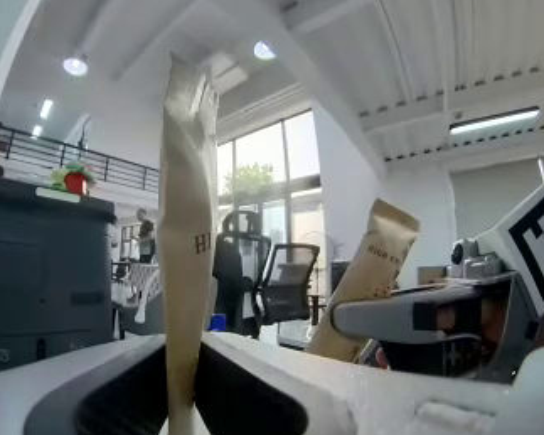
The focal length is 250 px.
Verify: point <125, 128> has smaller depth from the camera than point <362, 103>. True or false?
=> false
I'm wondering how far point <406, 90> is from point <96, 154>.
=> 6.28 m
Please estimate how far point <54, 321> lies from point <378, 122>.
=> 3.78 m
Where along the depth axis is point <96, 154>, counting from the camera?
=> 5.10 m
